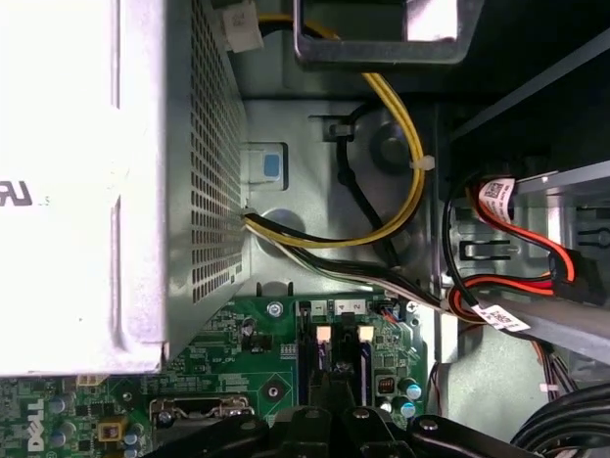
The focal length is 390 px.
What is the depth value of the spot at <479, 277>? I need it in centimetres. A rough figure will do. 17cm.
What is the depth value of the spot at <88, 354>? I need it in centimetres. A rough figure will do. 6cm.
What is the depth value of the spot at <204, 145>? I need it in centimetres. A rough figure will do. 10cm.
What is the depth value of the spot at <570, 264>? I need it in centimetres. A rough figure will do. 13cm.
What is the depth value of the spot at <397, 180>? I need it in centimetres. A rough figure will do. 22cm.
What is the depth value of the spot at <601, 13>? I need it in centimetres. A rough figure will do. 12cm.
